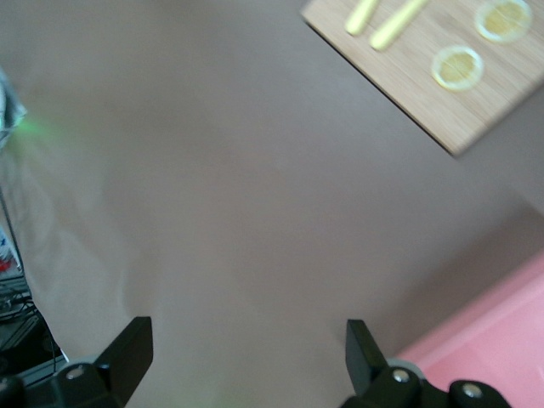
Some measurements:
1. Aligning with the wooden cutting board at (454, 118). Lateral correction? Vertical correction? (Unit: inches)
Right by 10.5 in, up by 5.8 in.
2. fingertips to the wooden cutting board at (454, 118), forward component along the gripper's pointing direction only? (Unit: inches)
12.2 in.
